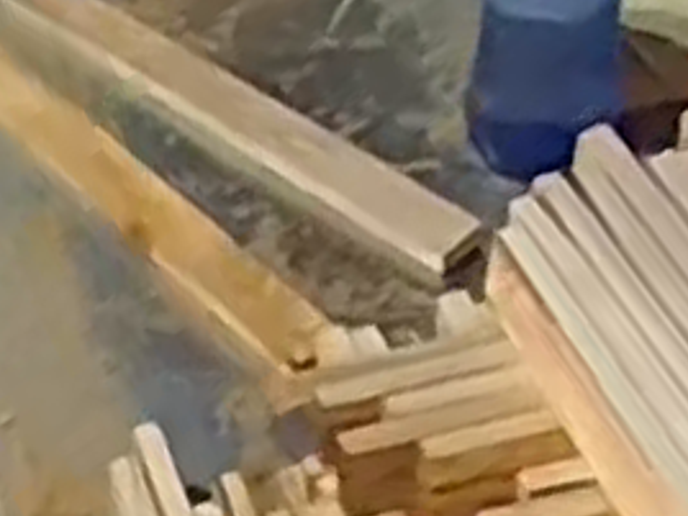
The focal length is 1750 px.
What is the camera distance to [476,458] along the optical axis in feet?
2.77

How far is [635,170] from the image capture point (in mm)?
904

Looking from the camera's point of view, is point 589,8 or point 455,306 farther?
point 589,8

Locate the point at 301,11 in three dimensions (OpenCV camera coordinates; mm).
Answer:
(-35, -202, 1442)

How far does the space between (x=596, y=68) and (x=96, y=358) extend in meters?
0.39

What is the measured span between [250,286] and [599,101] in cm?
27.0

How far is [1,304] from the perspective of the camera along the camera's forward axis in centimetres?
118.3

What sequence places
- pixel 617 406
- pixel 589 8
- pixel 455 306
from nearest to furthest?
pixel 617 406 → pixel 455 306 → pixel 589 8

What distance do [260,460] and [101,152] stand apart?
12.46 inches

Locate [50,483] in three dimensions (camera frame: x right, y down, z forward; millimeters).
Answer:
(-177, 136, 1043)

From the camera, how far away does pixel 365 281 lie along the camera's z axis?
122.3 cm

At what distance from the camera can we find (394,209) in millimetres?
1241

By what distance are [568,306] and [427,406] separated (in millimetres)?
88

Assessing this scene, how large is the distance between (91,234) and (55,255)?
32 mm

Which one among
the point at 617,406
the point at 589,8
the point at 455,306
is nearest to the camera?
the point at 617,406

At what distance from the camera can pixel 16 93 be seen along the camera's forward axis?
1322mm

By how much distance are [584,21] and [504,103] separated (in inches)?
3.89

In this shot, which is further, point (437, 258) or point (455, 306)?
point (437, 258)

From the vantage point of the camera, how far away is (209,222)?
1233 millimetres

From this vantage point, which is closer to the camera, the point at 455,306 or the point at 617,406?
the point at 617,406

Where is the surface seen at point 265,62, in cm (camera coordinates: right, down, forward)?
(-6.3, -15.7, 141.3)

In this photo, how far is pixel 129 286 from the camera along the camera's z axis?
119.4 centimetres

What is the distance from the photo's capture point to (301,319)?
3.737ft
